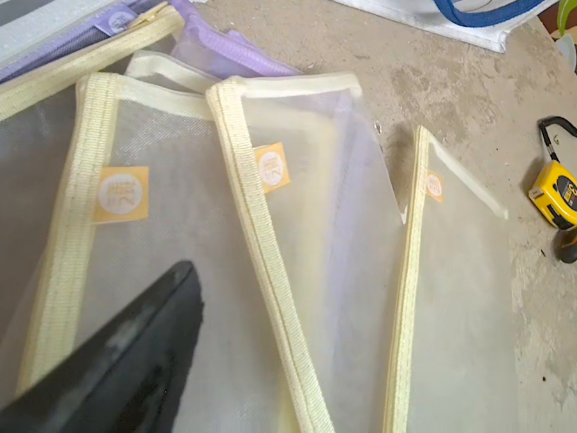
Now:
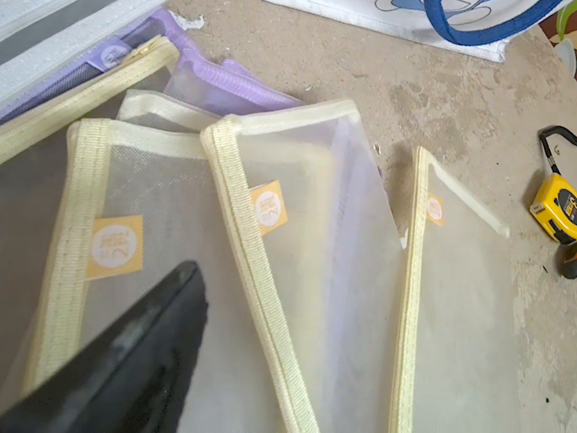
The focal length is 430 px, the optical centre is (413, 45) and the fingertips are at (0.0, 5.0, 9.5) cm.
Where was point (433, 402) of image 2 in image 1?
[432, 376]
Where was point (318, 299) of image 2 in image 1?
[318, 260]
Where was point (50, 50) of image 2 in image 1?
[60, 10]
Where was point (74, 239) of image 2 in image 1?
[81, 184]
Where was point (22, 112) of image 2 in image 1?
[31, 69]
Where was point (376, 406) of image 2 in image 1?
[375, 370]
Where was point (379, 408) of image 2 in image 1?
[377, 372]
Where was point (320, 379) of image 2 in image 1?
[320, 337]
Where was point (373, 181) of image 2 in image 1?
[374, 155]
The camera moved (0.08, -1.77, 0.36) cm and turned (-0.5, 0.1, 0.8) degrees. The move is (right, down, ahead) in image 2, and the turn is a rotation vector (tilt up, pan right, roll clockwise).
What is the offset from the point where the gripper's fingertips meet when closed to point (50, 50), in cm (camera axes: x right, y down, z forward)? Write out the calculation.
In image 1: (60, 10)
Lens distortion: small, but non-square pixels can throw off triangulation
Depth ≈ 20.9 cm
Right of the camera = (x − centre x) × depth / focal length = (50 − 413) × 20.9 / 430 = -17.6 cm
Down from the camera = (y − centre y) × depth / focal length = (50 − 45) × 20.9 / 430 = 0.2 cm
From the fingertips = (right, down, depth) − fingertips = (-17.6, 0.2, 20.9) − (0.0, 5.0, 9.5) = (-17.6, -4.8, 11.4) cm
Between the fingers? no
